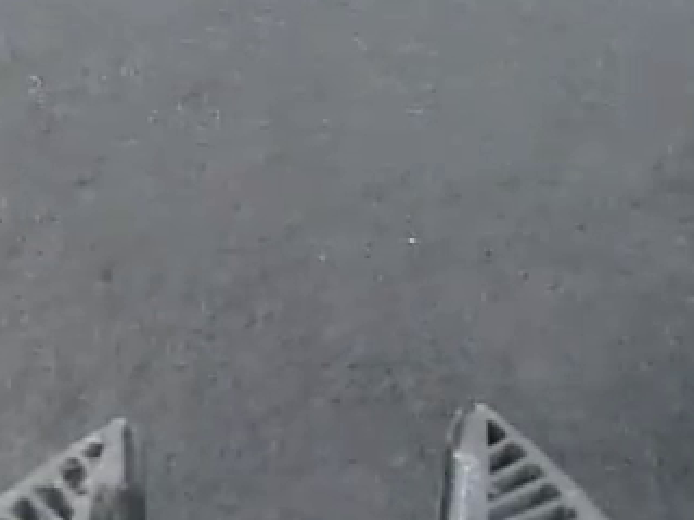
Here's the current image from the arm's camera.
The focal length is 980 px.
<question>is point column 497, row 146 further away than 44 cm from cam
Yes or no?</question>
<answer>No.</answer>
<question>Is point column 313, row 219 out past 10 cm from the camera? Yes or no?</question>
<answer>Yes.</answer>
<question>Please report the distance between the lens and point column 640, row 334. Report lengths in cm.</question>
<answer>22 cm.</answer>
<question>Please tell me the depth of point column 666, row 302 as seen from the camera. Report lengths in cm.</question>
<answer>23 cm.</answer>
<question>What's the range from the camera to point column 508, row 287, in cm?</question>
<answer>23 cm.</answer>
